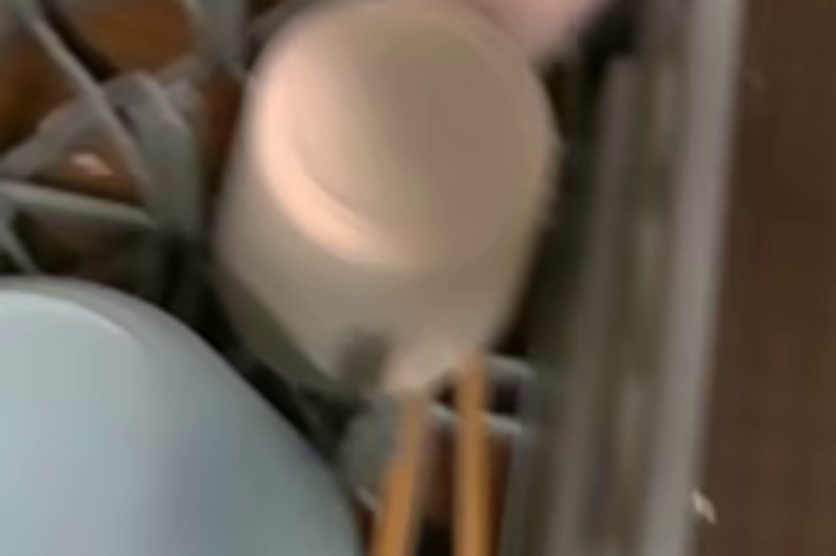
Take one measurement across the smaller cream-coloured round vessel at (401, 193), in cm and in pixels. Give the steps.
True size ≈ 6.0 cm
Opposite edges: (236, 152), (538, 228)
Apparent size = √((538 - 236)² + (228 - 152)²) = 311 px
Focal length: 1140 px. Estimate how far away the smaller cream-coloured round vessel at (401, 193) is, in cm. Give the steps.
Depth = focal length · true size / apparent size = 1140 · 6.0 / 311 = 22.0 cm
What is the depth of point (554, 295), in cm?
30.2
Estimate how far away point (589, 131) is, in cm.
30.5
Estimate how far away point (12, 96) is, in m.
0.302
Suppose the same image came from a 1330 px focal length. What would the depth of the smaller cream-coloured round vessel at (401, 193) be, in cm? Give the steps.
Depth = focal length · true size / apparent size = 1330 · 6.0 / 311 = 25.7 cm
